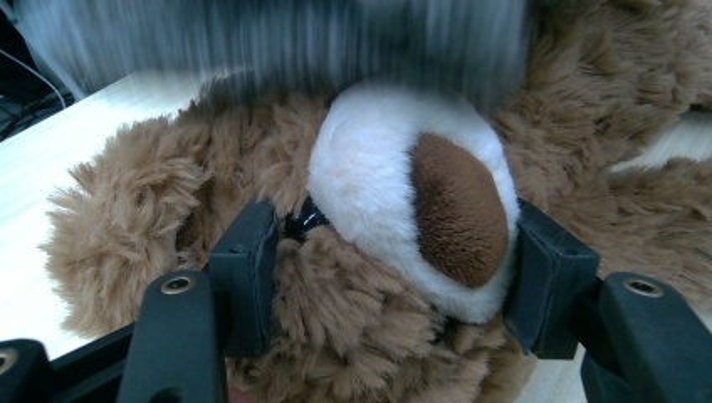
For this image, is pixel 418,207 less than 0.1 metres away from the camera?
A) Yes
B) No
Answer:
A
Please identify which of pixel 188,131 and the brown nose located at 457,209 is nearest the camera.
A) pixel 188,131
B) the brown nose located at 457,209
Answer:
B
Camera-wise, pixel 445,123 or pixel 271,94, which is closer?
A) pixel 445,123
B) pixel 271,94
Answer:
A
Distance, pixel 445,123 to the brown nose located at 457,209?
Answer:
0.023 metres
